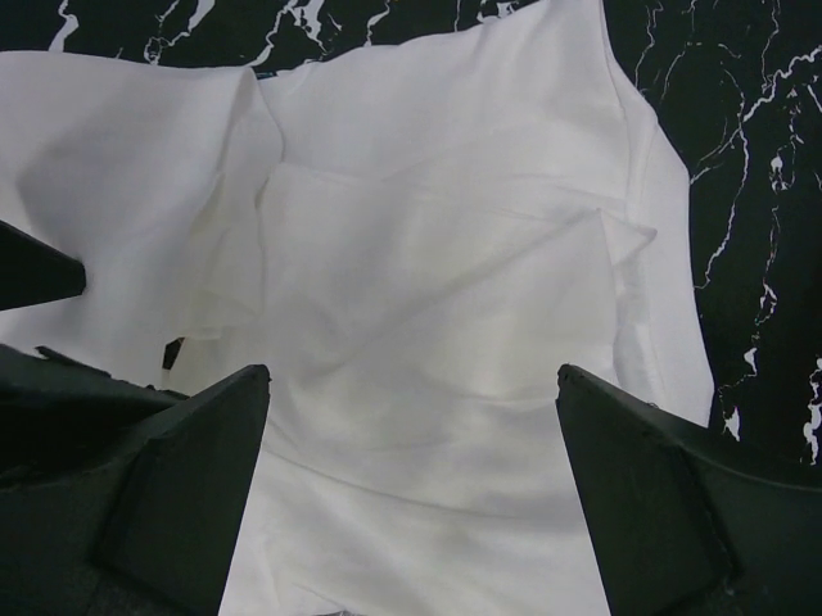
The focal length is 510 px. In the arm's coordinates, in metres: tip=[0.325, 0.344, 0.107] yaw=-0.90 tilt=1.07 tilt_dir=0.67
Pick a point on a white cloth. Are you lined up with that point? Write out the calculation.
White cloth: at (446, 217)
Spot straight below the gripper: (412, 392)
Gap right in the picture ≈ 0.018 m
Gap up in the picture ≈ 0.087 m
Picture right, in the arm's axes = (cos(yaw), sin(yaw)) = (cos(-0.90), sin(-0.90)) = (0.622, -0.783)
Picture up, in the arm's axes = (-sin(yaw), cos(yaw)) = (0.783, 0.622)
Move = gap right * picture right + gap up * picture up = 0.018 * (0.622, -0.783) + 0.087 * (0.783, 0.622) = (0.079, 0.040) m
Goal = tip + move = (0.325, 0.344) + (0.079, 0.040) = (0.404, 0.384) m
Length of the move = sqrt(0.079^2 + 0.040^2) = 0.089 m
Lined up (within 0.02 m)? 0.089 >= 0.02, so no
